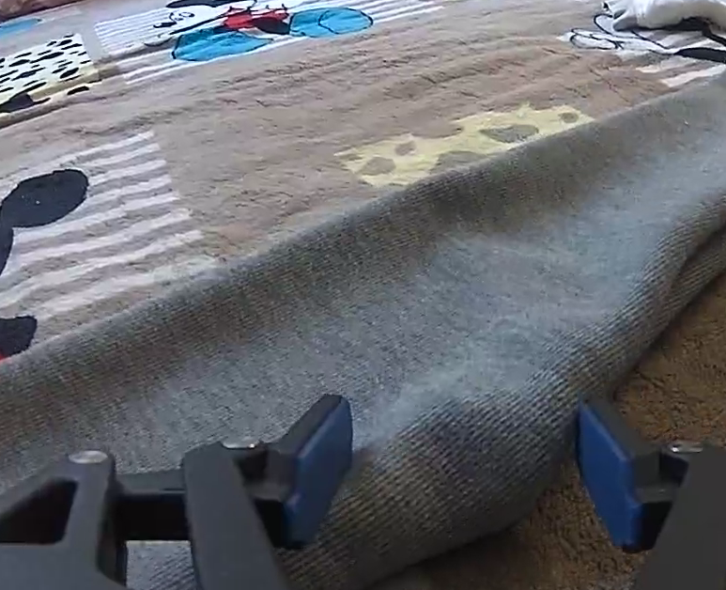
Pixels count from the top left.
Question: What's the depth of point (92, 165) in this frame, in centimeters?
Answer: Approx. 37.6 centimeters.

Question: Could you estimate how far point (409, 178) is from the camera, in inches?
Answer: Approx. 12.8 inches.

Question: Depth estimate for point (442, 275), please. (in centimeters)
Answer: Approx. 22.0 centimeters.

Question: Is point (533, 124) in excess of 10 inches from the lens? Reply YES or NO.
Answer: YES.

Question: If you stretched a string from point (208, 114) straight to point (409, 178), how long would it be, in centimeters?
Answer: Approx. 16.2 centimeters.

